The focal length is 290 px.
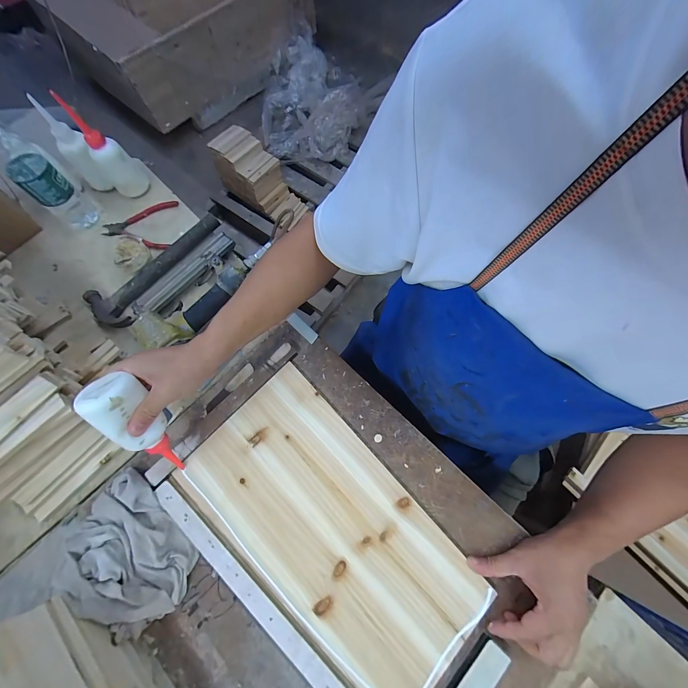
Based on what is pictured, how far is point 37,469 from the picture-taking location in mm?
415

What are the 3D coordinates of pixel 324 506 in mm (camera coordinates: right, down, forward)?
(-28, 233, 419)

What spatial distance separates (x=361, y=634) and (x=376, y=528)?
4.69 inches

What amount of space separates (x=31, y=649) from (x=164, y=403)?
0.889 feet

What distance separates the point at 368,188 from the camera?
11.95 inches

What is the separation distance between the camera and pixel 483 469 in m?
0.532

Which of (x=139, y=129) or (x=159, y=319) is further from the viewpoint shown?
(x=139, y=129)

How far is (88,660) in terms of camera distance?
1.107 ft

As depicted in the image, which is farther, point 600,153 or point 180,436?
point 180,436

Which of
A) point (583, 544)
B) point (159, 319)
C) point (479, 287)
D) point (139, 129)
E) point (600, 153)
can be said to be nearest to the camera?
point (600, 153)

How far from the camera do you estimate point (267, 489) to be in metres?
0.426

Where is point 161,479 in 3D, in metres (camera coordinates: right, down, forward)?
(-0.268, 0.198, 0.430)

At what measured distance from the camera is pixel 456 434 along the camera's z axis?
458mm

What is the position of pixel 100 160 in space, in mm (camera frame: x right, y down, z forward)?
(-451, -340, 543)

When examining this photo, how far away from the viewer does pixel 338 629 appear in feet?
1.229

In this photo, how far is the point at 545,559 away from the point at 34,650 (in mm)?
579

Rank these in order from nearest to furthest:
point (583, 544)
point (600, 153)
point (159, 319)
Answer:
1. point (600, 153)
2. point (583, 544)
3. point (159, 319)

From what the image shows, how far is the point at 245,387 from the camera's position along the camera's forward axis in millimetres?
467

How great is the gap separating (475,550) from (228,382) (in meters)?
0.442

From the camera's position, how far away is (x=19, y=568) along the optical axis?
0.420 metres

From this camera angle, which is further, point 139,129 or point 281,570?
point 139,129

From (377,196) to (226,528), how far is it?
0.466m

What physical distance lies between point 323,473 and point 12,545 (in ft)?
1.515
